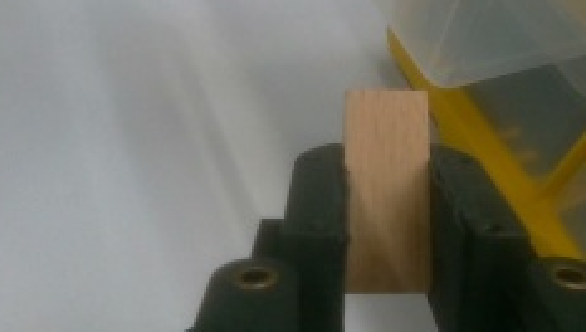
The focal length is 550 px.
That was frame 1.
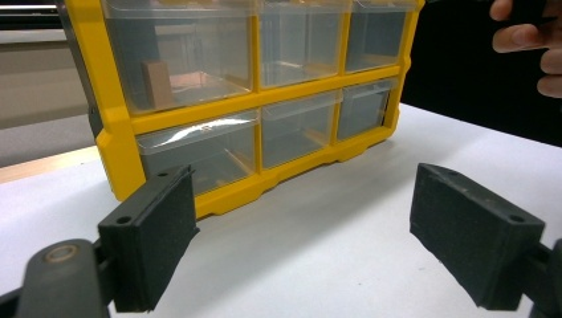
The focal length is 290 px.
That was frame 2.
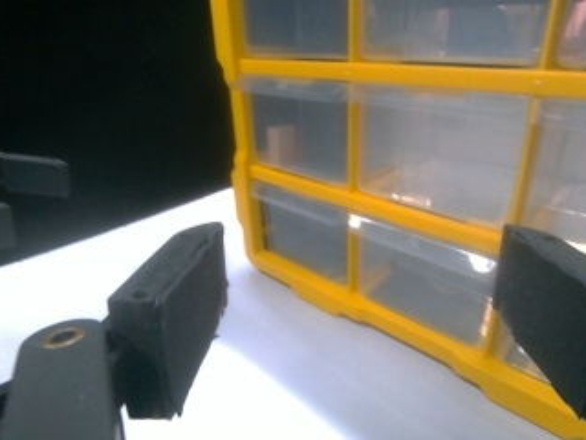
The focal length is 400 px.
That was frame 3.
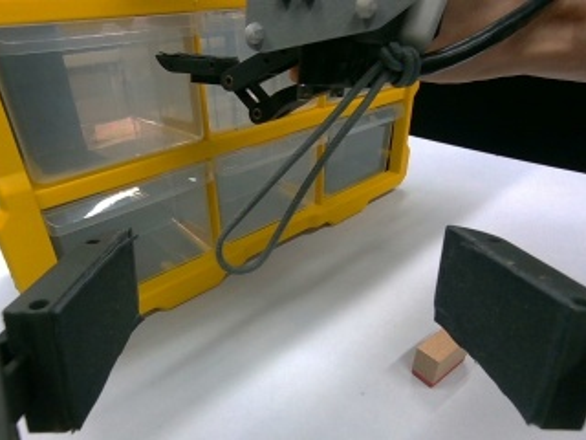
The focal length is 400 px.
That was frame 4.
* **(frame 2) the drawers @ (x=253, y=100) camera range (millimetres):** 280
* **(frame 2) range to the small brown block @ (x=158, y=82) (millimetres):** 225
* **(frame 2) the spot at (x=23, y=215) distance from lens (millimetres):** 298
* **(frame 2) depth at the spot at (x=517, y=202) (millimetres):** 336
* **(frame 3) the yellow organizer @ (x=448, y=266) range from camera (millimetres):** 257
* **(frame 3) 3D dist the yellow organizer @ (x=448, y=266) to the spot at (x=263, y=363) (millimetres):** 162
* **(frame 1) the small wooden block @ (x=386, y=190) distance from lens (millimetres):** 89
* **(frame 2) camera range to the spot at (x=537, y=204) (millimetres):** 331
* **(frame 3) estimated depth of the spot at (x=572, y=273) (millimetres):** 70
